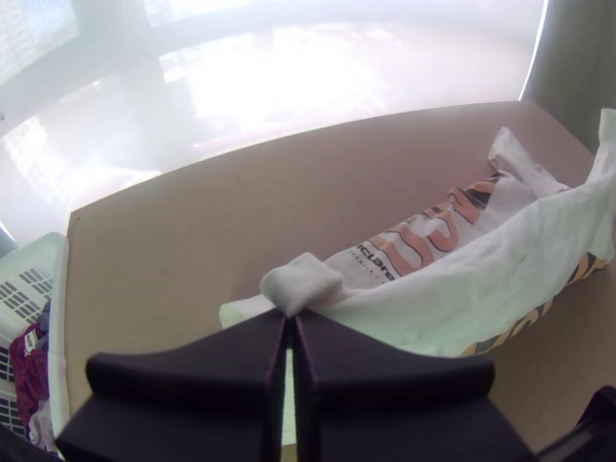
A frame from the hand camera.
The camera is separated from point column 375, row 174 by 423 millimetres.
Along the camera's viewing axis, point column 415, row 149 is 461 millimetres out.
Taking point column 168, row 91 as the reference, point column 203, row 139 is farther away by 123 millimetres.
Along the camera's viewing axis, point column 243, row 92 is 601 millimetres out.
